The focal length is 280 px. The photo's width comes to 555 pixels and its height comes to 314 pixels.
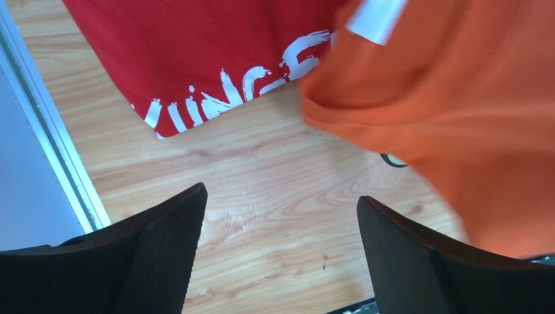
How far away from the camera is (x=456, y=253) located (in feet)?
0.247

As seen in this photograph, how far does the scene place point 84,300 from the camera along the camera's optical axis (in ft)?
0.211

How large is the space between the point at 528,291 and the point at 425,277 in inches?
1.26

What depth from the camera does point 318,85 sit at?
9.44 inches

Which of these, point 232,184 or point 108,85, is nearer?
point 108,85

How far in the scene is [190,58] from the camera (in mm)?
249

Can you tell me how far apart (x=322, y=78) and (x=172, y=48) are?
0.133m

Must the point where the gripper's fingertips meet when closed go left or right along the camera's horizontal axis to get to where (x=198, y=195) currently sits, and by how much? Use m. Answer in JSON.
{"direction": "left", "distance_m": 0.044}

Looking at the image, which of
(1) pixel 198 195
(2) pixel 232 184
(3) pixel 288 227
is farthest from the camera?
(3) pixel 288 227

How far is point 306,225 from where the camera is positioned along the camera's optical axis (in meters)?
0.337

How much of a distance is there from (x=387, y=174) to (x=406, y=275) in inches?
10.23

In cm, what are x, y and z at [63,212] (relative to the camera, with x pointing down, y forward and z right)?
(5.3, 28.5, -22.3)

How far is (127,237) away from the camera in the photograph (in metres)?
0.083

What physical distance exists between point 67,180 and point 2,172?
0.155 feet

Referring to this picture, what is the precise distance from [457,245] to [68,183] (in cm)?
33.6

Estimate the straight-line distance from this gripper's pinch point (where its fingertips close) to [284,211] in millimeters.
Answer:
182

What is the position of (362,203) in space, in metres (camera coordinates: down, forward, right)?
(0.022, 0.139, 0.039)

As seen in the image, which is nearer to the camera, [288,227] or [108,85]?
[108,85]

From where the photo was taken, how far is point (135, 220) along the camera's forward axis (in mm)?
99

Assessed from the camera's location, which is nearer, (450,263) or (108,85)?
(450,263)

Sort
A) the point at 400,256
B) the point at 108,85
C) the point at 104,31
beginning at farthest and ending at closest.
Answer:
the point at 108,85, the point at 104,31, the point at 400,256

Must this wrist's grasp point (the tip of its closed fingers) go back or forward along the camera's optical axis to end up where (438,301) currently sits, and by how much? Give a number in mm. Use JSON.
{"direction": "back", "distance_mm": 76}

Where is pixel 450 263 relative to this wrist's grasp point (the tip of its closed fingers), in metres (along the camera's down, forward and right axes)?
(0.007, -0.080, 0.042)

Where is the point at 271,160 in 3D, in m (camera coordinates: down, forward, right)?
(0.001, 0.307, -0.012)

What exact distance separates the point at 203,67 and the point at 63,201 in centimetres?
20.1

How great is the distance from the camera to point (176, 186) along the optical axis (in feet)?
0.973

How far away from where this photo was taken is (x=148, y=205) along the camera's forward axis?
0.976 ft
